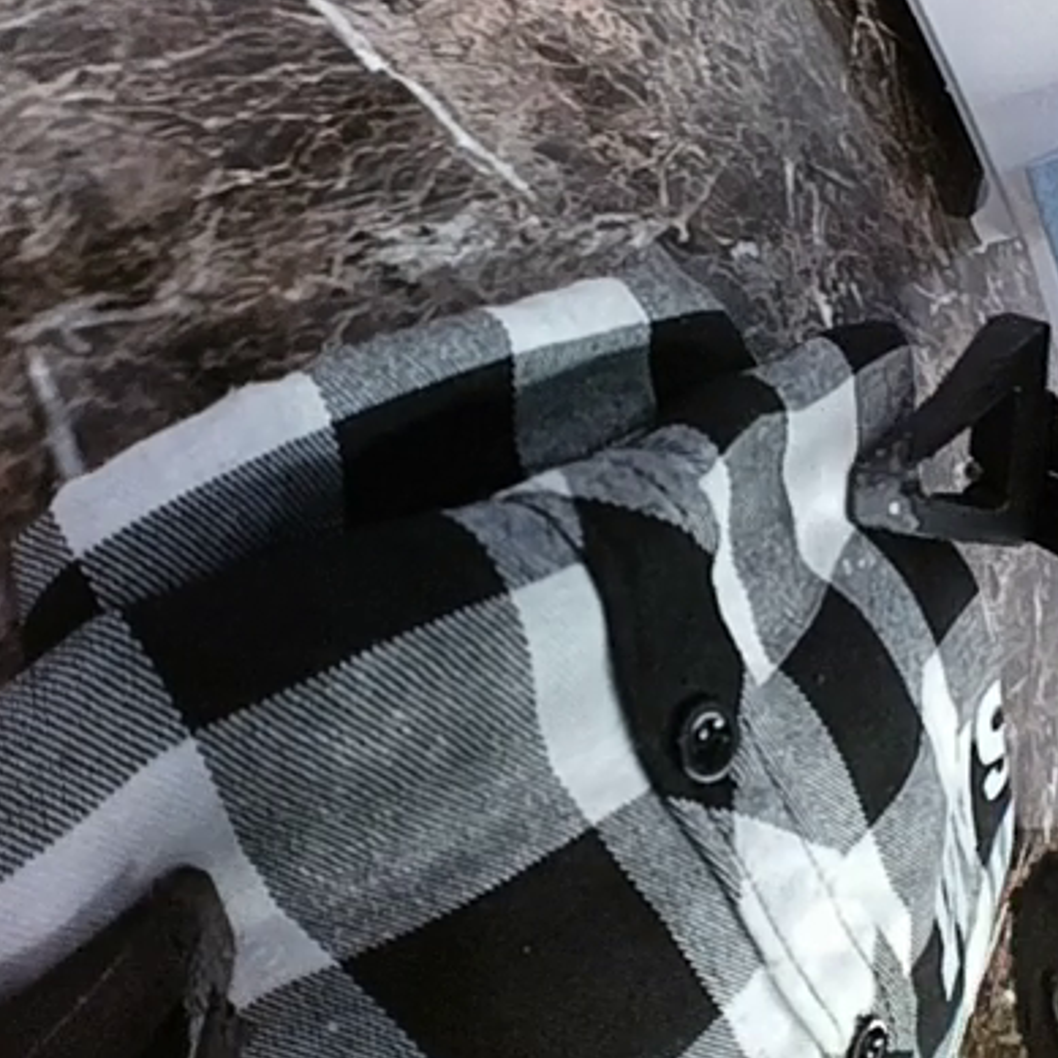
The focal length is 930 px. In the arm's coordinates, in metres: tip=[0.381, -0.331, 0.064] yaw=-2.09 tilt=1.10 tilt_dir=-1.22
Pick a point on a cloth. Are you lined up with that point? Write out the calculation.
Cloth: pixel (567, 754)
Spot straight below the gripper: (483, 905)
Gap right in the picture ≈ 0.012 m
Gap up in the picture ≈ 0.019 m
Picture right, in the arm's axes = (cos(yaw), sin(yaw)) = (cos(-2.09), sin(-2.09)) = (-0.496, -0.868)
Picture up, in the arm's axes = (-sin(yaw), cos(yaw)) = (0.868, -0.496)
Move = gap right × picture right + gap up × picture up = 0.012 × (-0.496, -0.868) + 0.019 × (0.868, -0.496) = (0.011, -0.020) m
New position = tip + move = (0.381, -0.331) + (0.011, -0.020) = (0.392, -0.351) m
Length of the move = √(0.011² + (-0.020)²) = 0.023 m
Lined up (within 0.02 m)? 0.023 ≥ 0.02, so no
